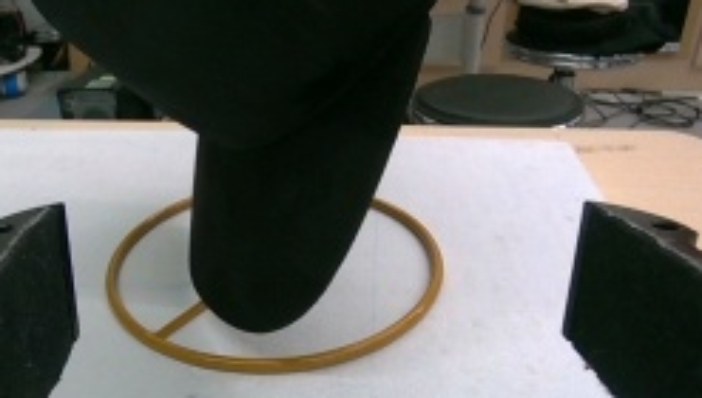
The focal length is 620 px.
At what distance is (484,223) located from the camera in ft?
1.111

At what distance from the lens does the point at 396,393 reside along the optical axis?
0.738 feet

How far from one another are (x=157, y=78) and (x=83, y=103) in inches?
60.64

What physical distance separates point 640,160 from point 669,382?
406 mm

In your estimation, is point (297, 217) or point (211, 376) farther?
point (211, 376)

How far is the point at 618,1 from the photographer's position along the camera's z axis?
1.548 m

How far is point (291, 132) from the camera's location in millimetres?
186

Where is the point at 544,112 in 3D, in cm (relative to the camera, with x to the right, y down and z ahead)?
(34.0, -15.5, 117.5)

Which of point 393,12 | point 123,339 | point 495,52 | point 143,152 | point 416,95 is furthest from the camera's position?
point 495,52

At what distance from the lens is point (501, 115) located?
1154mm

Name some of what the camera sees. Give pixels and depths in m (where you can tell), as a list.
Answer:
- ring (279,365)
- cap (265,58): 0.164 m

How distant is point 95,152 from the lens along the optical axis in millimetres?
421

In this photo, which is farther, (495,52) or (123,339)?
(495,52)

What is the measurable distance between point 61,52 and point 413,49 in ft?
10.909

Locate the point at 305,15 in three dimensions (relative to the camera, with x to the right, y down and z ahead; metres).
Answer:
(-0.012, -0.046, 0.157)

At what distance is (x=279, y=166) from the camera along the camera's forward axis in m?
0.191

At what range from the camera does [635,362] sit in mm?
94

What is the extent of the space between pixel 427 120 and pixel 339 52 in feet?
3.460
